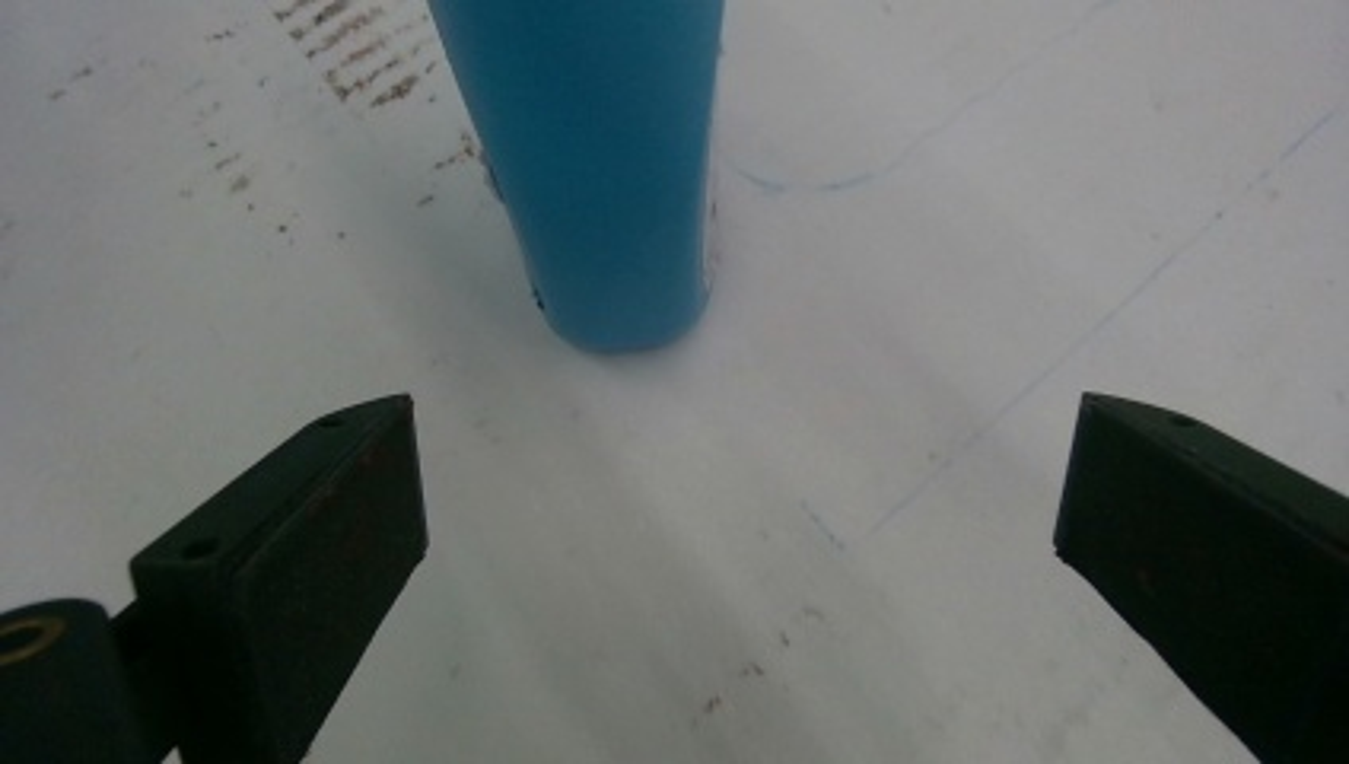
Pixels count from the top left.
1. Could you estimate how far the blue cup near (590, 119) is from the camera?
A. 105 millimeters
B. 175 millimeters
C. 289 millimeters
A. 105 millimeters
